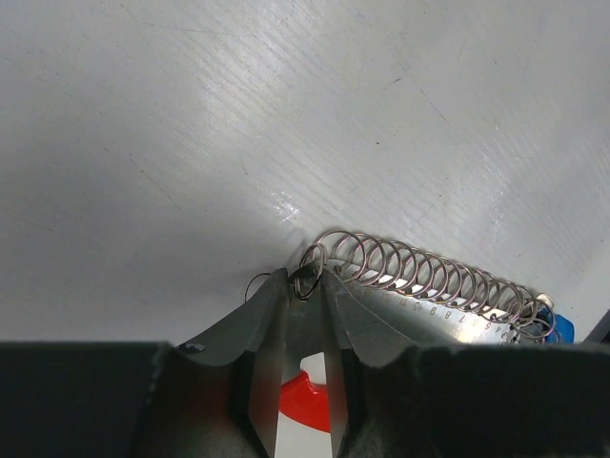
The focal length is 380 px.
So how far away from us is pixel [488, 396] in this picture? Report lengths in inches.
1.2 in
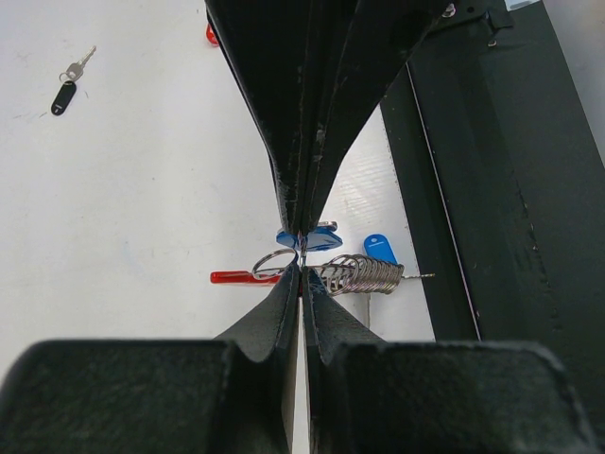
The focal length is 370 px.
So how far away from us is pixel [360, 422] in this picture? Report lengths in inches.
1.2 in
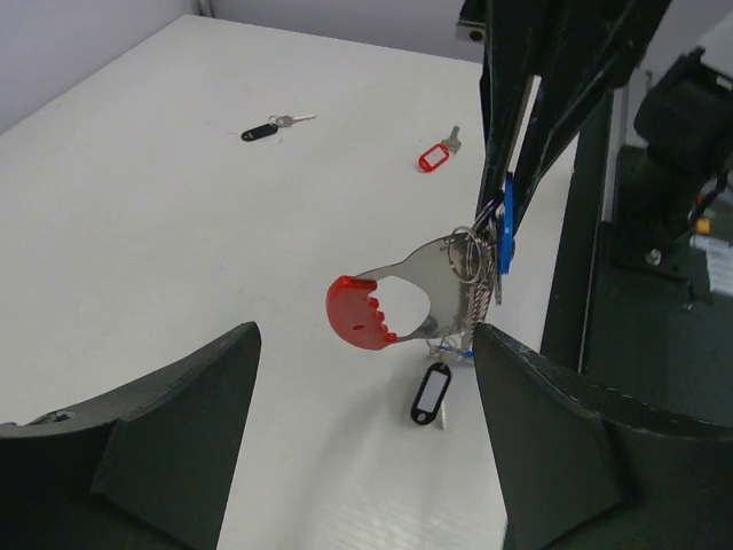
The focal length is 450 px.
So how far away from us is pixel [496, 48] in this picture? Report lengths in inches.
6.0 in
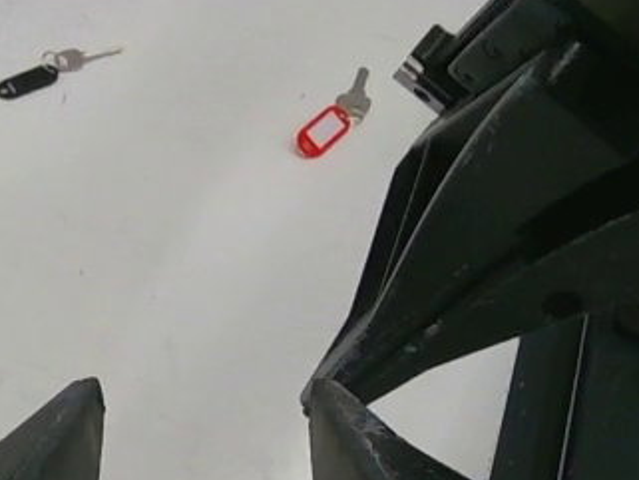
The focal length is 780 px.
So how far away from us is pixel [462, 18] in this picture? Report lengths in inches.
25.4 in
